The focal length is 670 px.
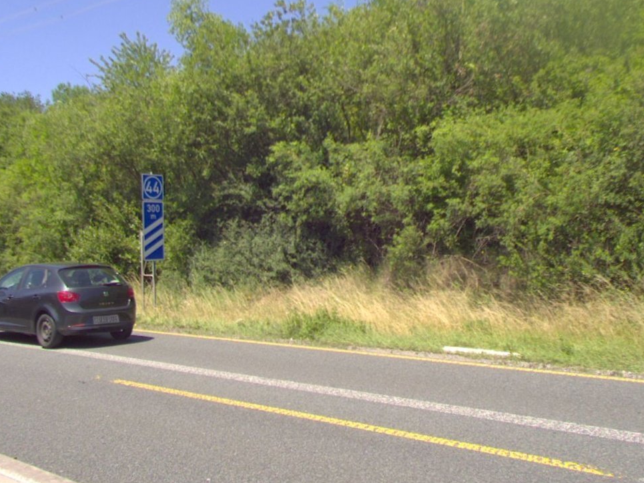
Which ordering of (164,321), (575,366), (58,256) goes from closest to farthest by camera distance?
(575,366) < (164,321) < (58,256)

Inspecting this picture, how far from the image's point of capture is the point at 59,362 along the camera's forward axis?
9822 mm

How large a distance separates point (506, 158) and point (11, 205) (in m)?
20.1

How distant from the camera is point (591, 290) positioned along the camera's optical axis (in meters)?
11.7

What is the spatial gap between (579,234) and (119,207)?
45.2ft

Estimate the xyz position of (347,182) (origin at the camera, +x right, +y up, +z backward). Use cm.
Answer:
(57, 133, -1559)

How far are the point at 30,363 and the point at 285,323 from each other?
16.0ft

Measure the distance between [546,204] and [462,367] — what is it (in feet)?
15.4

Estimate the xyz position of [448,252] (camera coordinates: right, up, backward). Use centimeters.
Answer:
(280, -25, -1499)

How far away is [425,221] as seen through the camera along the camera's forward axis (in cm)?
1548

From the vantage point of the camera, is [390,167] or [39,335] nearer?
[39,335]

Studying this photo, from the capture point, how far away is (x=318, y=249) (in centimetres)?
1638

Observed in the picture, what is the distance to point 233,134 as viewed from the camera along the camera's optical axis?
1846 centimetres

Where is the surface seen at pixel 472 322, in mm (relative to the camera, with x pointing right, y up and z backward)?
(2478, -1310, -11221)

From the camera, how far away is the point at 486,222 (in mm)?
14196

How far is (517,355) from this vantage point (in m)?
9.68

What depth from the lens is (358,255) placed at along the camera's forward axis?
16294 mm

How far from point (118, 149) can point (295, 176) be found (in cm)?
651

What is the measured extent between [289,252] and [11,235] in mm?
15232

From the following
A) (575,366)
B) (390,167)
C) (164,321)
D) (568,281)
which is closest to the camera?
(575,366)

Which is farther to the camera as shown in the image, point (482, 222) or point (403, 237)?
point (403, 237)

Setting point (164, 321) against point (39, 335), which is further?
point (39, 335)

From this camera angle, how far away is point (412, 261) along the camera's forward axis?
1556cm
